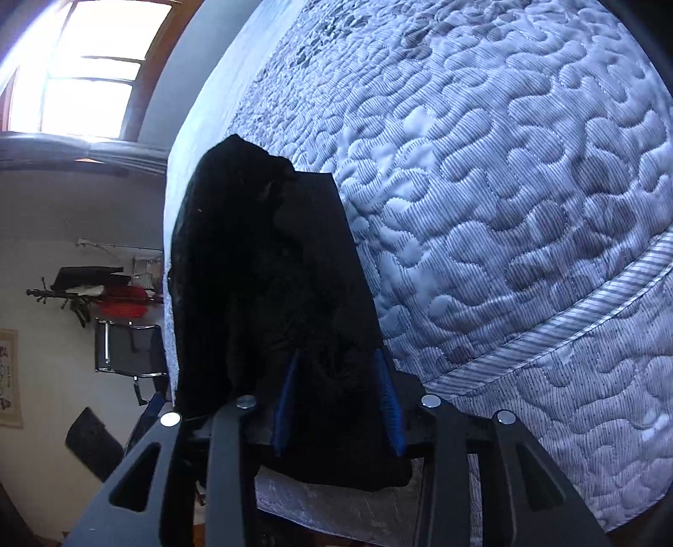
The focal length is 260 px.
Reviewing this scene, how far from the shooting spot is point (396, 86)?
0.161 m

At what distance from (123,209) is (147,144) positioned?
2.285ft

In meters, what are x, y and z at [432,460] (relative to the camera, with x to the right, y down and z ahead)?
(0.024, 0.044, 0.051)

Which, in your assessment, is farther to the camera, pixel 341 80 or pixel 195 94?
pixel 195 94

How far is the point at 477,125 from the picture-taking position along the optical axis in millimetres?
117

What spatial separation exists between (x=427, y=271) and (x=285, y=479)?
1.010ft

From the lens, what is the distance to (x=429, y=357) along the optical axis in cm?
15.4

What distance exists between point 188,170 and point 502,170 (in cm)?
101.6

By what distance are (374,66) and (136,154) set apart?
2.089 metres

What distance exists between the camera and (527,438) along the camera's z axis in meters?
0.049

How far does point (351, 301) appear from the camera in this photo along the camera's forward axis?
0.481 ft

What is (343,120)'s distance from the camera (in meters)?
0.203

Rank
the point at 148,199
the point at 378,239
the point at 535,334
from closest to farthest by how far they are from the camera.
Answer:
the point at 535,334 → the point at 378,239 → the point at 148,199

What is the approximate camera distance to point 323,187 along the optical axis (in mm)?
163

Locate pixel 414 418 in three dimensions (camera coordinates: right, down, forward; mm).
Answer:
(24, 41, 69)

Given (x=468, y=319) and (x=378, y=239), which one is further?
(x=378, y=239)

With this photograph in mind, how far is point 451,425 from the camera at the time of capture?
0.061 meters

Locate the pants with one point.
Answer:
(269,294)
